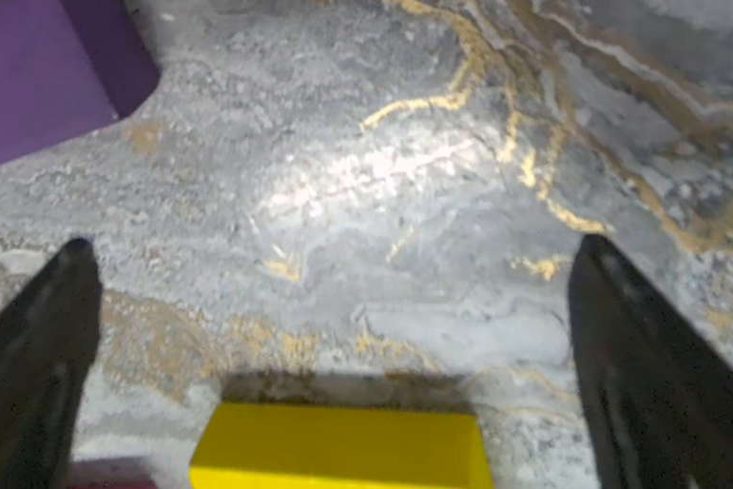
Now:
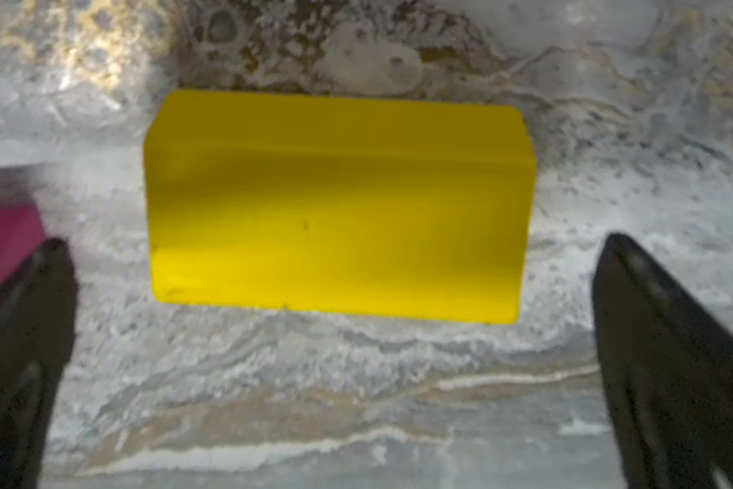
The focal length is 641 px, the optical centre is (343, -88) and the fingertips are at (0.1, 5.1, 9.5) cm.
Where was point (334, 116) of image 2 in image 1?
[324, 435]
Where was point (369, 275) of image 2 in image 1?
out of view
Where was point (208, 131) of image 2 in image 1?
[231, 456]
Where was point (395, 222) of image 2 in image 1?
out of view
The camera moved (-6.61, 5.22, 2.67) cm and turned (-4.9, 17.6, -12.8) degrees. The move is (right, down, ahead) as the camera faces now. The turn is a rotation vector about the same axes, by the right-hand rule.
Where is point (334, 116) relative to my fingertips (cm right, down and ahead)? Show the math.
In image 1: (324, 435)
Lens distortion: small
Corrected for the turn = (324, 435) rotated by (4.9, -17.6, 12.8) degrees = (12, 349)
Shift in x = 12 − 334 = -322 px
Pixels from centre = 12 − 343 = -331 px
Depth = (focal length × move right − pixels from centre × move ahead) / shift = (641 × (-6.61) − (-331) × 2.67) / (-322) = (-4237.01 − (-883.77)) / (-322) = -3353.24 / (-322) = 10.4 cm
Right of the camera ≈ -0.1 cm
Down from the camera ≈ 3.1 cm
From the fingertips = (right, down, depth) − fingertips = (-0.1, 3.1, 10.4) − (0.1, 5.1, 9.5) = (-0.2, -2.0, 0.9) cm
Between the fingers? no
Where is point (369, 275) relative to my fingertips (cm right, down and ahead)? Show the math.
In image 1: out of view, so can't triangulate
Depth by eye ≈ 10.3 cm
Right of the camera ≈ 0.4 cm
Down from the camera ≈ 5.5 cm
From the fingertips = (right, down, depth) − fingertips = (0.4, 5.5, 10.3) − (0.1, 5.1, 9.5) = (0.3, 0.4, 0.8) cm
Between the fingers? maybe
